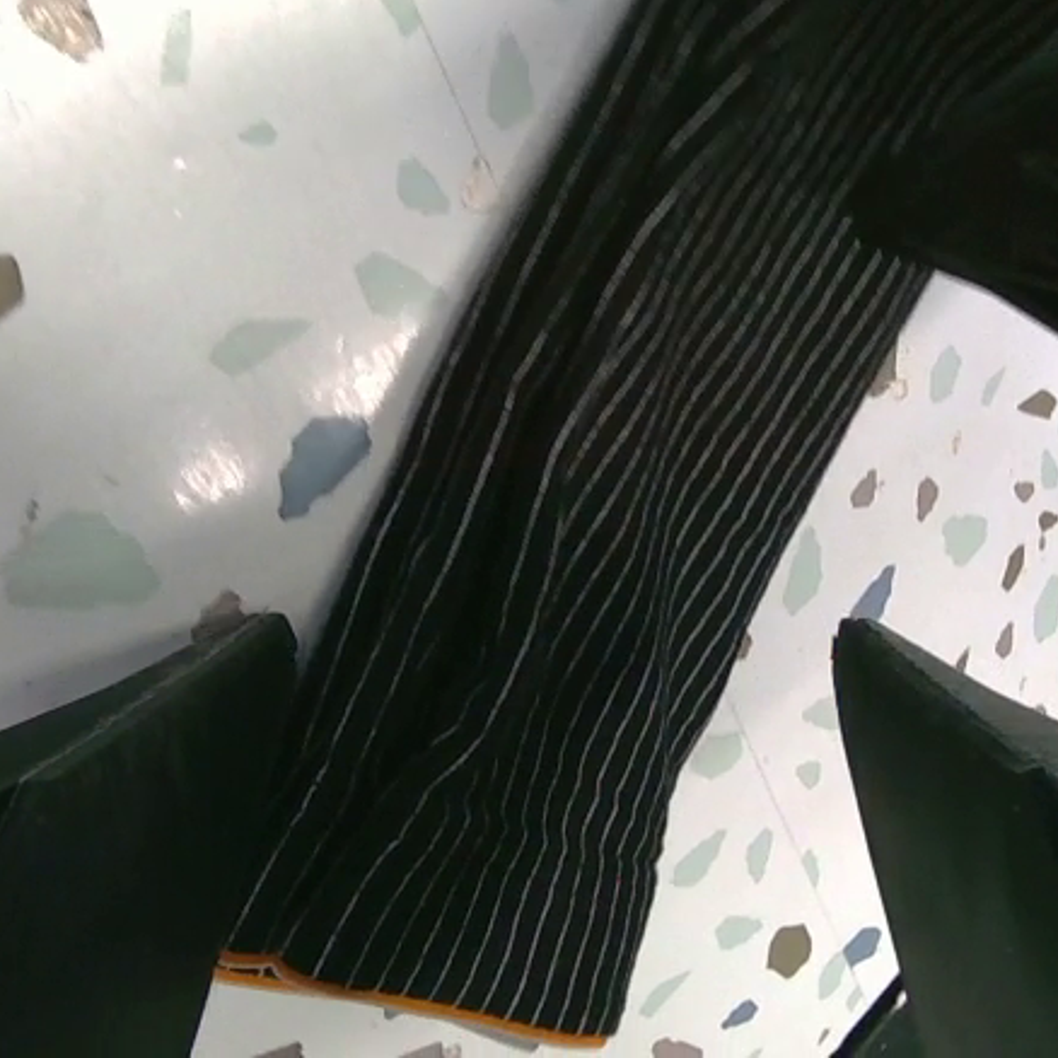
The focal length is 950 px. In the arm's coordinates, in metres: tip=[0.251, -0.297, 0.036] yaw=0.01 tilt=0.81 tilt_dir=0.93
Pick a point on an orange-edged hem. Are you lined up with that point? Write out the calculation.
Orange-edged hem: pixel (288, 984)
Where the gripper would land if lowered vertically: (493, 599)
Error right in the picture ≈ -0.040 m
Error up in the picture ≈ -0.062 m
Picture right, in the arm's axes = (cos(yaw), sin(yaw)) = (cos(0.01), sin(0.01)) = (1.000, 0.010)
Picture up, in the arm's axes = (-sin(yaw), cos(yaw)) = (-0.010, 1.000)
Move = error right × picture right + error up × picture up = -0.040 × (1.000, 0.010) + (-0.062) × (-0.010, 1.000) = (-0.039, -0.062) m
Target = tip + move = (0.251, -0.297) + (-0.039, -0.062) = (0.212, -0.359) m
Length of the move = √((-0.039)² + (-0.062)²) = 0.073 m
Lined up (within 0.02 m)? 0.073 ≥ 0.02, so no
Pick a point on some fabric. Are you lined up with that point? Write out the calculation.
Fabric: pixel (670, 346)
Where the gripper would land if lowered vertically: (493, 599)
Error right in the picture ≈ 0.038 m
Error up in the picture ≈ 0.044 m
Picture right, in the arm's axes = (cos(yaw), sin(yaw)) = (cos(0.01), sin(0.01)) = (1.000, 0.010)
Picture up, in the arm's axes = (-sin(yaw), cos(yaw)) = (-0.010, 1.000)
Move = error right × picture right + error up × picture up = 0.038 × (1.000, 0.010) + 0.044 × (-0.010, 1.000) = (0.038, 0.044) m
Target = tip + move = (0.251, -0.297) + (0.038, 0.044) = (0.289, -0.253) m
Length of the move = √(0.038² + 0.044²) = 0.058 m
Lined up (within 0.02 m)? 0.058 ≥ 0.02, so no
